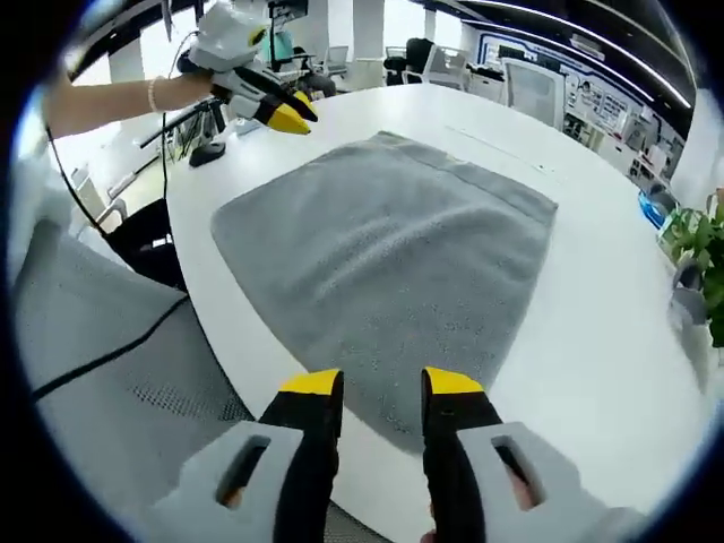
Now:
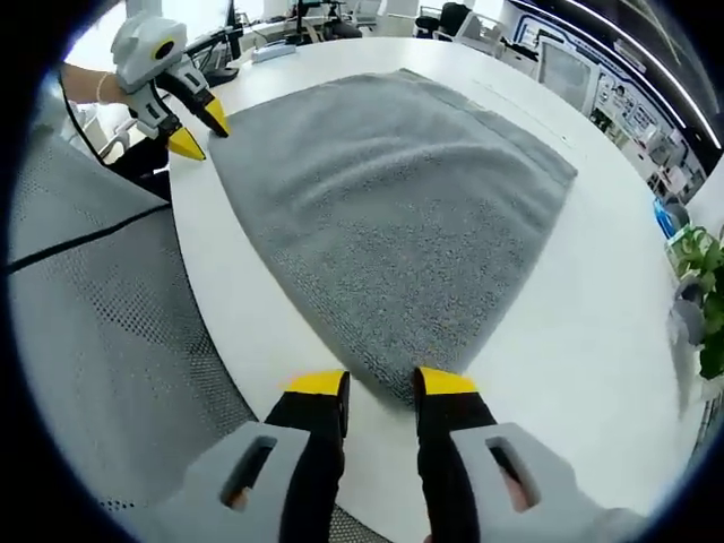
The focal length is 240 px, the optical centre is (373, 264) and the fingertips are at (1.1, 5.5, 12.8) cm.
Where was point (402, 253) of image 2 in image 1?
[407, 334]
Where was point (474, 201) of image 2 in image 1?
[464, 273]
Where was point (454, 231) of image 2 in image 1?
[449, 304]
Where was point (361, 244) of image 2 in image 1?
[371, 331]
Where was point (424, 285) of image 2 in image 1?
[429, 357]
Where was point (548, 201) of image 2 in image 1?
[532, 248]
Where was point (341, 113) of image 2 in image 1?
[331, 197]
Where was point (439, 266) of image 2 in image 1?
[439, 339]
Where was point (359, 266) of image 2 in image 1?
[372, 350]
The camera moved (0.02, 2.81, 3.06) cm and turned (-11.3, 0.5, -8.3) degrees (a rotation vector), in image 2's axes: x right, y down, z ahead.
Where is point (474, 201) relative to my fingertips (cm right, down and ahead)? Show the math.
Match in image 1: (464, 273)
Lens distortion: too large to triangulate
Estimated depth ≈ 17.9 cm
Right of the camera ≈ 8.2 cm
Down from the camera ≈ -5.1 cm
Offset = (right, down, depth) - fingertips = (8.2, -5.1, 17.9) - (1.1, 5.5, 12.8) = (7.1, -10.6, 5.1) cm
Between the fingers? no
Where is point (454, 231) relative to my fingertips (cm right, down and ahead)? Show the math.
Match in image 1: (449, 304)
Lens distortion: too large to triangulate
Estimated depth ≈ 16.4 cm
Right of the camera ≈ 5.7 cm
Down from the camera ≈ -2.4 cm
Offset = (right, down, depth) - fingertips = (5.7, -2.4, 16.4) - (1.1, 5.5, 12.8) = (4.6, -7.9, 3.6) cm
Between the fingers? no
